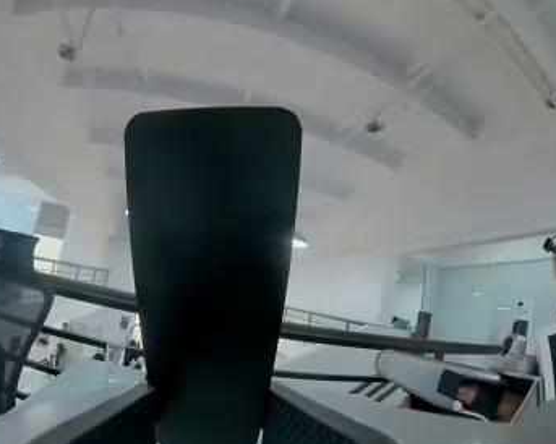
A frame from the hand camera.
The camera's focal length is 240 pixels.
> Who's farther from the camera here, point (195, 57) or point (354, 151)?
Point (354, 151).
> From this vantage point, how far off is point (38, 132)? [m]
2.36 m.
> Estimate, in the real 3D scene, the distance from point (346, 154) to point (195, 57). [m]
2.65 m.
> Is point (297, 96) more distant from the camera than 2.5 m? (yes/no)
Yes.
